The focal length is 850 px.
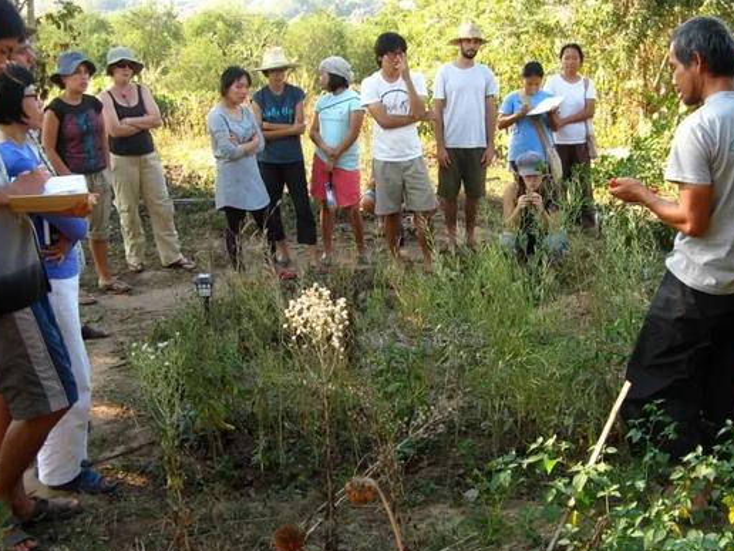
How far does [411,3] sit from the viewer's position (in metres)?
19.7

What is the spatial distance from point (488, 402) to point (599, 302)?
43.8 inches

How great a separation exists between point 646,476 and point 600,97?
1089 centimetres

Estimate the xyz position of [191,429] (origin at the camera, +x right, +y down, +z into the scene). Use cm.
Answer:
(-75, 66, 367)

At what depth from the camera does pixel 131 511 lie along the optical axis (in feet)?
10.7

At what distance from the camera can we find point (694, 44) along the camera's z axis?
8.74 feet

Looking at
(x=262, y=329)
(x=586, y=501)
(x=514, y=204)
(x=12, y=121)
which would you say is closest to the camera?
(x=586, y=501)

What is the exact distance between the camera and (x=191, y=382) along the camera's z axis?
12.1 ft

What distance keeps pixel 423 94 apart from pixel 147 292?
255 cm

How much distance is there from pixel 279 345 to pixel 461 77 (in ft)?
10.2

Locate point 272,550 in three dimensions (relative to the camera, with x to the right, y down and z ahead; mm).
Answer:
(-320, 929, 2892)

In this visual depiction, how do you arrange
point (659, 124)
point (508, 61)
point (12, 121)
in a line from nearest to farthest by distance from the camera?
point (12, 121) < point (659, 124) < point (508, 61)

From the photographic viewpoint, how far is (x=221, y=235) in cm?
805

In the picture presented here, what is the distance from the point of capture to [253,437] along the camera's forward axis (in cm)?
373

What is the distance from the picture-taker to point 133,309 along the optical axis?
19.5 ft

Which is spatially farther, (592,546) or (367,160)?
(367,160)

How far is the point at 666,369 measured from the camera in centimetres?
289

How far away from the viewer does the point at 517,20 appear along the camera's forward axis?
13155mm

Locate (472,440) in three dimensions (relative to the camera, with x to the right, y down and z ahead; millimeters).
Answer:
(447, 696, 3581)

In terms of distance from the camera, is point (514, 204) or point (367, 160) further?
point (367, 160)

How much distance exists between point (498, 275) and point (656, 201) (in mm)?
1493

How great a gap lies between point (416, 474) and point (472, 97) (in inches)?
150

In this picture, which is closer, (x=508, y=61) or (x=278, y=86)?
(x=278, y=86)
